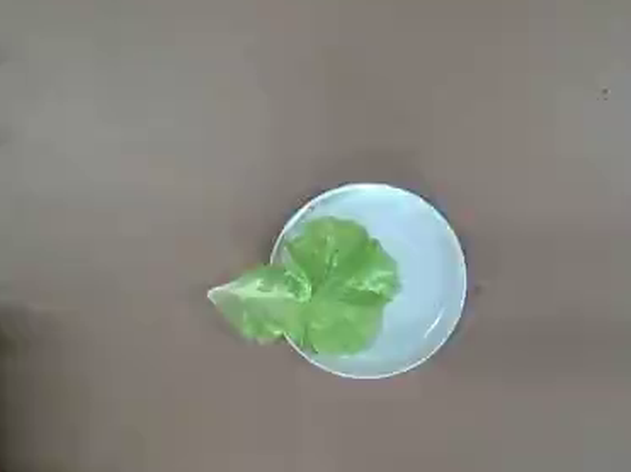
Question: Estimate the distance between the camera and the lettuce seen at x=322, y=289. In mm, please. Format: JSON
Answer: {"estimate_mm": 618}

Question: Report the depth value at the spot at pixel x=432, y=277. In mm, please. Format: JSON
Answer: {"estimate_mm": 625}

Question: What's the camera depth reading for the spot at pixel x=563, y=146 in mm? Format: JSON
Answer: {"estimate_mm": 617}

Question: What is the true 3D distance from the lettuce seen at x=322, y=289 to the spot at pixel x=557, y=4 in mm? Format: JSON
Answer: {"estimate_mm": 334}

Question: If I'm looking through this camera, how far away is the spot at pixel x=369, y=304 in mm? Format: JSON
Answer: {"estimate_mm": 623}

